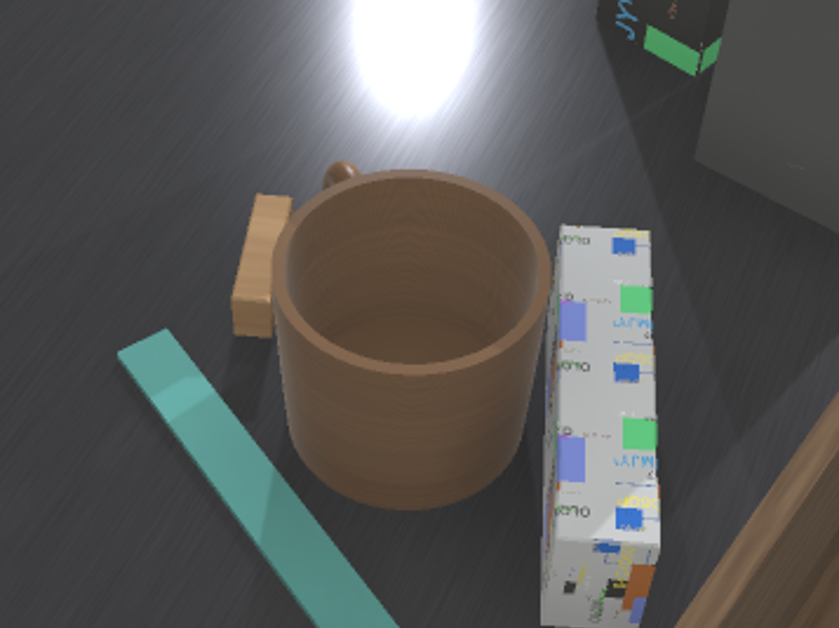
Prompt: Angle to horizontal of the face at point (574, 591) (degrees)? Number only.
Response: 90

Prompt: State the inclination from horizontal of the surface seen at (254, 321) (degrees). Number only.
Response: 90

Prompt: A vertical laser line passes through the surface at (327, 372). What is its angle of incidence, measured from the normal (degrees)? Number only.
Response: 89

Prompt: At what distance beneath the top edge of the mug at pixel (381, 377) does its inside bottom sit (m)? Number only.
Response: 0.068

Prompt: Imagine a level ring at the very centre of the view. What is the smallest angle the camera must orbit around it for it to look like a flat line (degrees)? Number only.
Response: 49

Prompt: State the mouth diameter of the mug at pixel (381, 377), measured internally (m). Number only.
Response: 0.078

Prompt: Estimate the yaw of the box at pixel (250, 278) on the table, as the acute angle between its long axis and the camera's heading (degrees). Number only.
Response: 4

